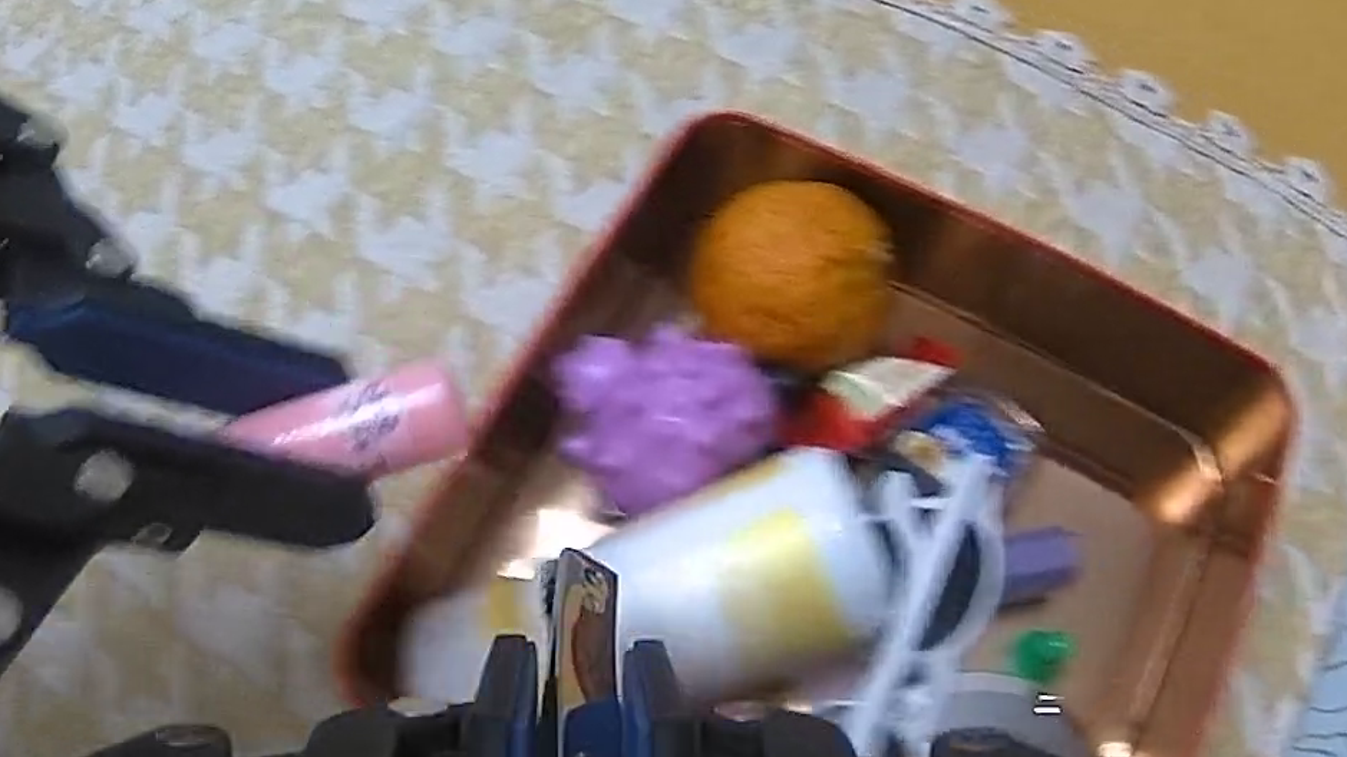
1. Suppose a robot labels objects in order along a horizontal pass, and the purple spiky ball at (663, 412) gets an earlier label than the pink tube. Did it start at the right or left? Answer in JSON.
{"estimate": "right"}
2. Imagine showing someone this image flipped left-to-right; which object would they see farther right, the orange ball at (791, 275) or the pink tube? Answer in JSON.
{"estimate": "the pink tube"}
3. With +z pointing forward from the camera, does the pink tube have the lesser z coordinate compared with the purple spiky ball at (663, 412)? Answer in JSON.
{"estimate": "yes"}
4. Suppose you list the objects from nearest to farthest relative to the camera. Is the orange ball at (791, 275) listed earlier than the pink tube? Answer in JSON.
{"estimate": "no"}
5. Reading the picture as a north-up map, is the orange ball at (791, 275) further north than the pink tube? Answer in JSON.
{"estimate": "yes"}
